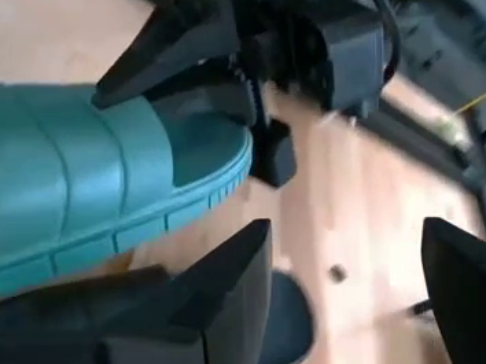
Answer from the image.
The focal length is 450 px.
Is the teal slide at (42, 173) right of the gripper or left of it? I'd say left.
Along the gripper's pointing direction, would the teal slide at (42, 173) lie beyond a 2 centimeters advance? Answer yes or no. yes
